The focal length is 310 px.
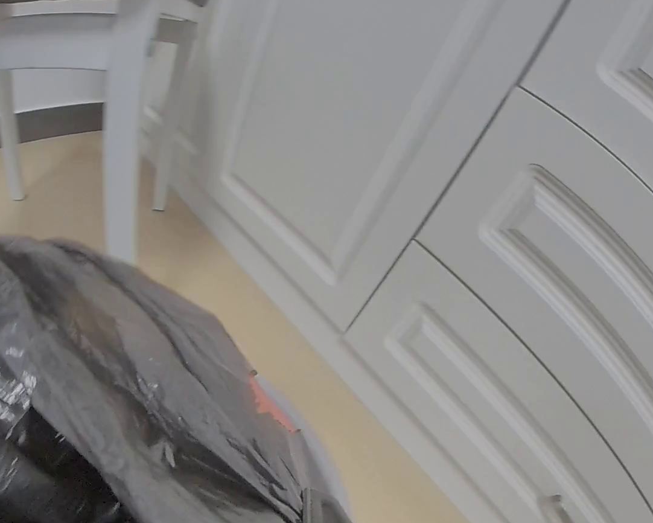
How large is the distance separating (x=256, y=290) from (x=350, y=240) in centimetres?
23.7

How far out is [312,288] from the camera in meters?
0.468

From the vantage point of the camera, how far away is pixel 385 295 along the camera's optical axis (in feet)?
1.271

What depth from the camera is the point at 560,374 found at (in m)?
0.262

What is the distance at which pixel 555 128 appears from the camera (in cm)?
23.6

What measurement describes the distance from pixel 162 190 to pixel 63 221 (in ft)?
0.700

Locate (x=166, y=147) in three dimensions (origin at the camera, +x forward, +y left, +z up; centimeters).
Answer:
(58.5, 31.4, 24.3)

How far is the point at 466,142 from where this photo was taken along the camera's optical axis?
0.955ft

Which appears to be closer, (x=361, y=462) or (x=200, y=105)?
(x=361, y=462)

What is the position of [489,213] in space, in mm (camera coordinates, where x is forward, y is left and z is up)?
(290, -156, 50)

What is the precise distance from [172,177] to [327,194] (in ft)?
1.517

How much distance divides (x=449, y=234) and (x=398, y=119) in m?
0.132

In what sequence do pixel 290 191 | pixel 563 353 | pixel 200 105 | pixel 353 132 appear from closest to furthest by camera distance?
pixel 563 353 < pixel 353 132 < pixel 290 191 < pixel 200 105

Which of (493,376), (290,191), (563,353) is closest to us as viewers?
(563,353)

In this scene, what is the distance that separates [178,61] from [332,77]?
0.311 metres

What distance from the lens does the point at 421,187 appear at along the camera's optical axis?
1.088 ft

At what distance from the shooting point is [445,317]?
0.341 meters

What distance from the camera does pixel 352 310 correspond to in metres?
0.428

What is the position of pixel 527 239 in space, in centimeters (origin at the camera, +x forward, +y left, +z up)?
(27.1, -18.6, 2.7)

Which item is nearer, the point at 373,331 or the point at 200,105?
the point at 373,331

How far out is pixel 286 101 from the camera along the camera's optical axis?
42.3 cm

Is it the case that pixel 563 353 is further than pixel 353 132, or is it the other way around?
pixel 353 132

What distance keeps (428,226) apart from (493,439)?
266 mm
